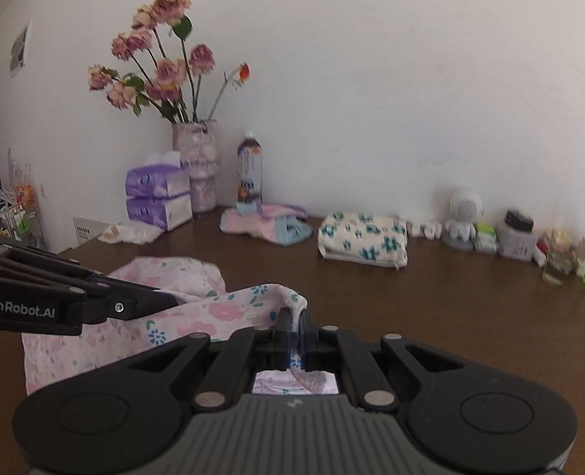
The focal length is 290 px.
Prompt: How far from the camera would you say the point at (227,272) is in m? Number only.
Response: 0.472

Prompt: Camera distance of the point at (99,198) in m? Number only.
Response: 1.034

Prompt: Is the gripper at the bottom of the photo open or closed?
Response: Closed or nearly closed

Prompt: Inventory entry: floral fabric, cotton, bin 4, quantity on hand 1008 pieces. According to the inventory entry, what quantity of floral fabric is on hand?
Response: 1008 pieces

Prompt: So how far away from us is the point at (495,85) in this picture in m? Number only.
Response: 0.478

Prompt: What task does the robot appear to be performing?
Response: The robot appears to be handling a piece of floral fabric on a table.

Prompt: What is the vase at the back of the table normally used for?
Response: Holding flowers

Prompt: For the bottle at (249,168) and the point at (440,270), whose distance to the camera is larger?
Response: bottle at (249,168)

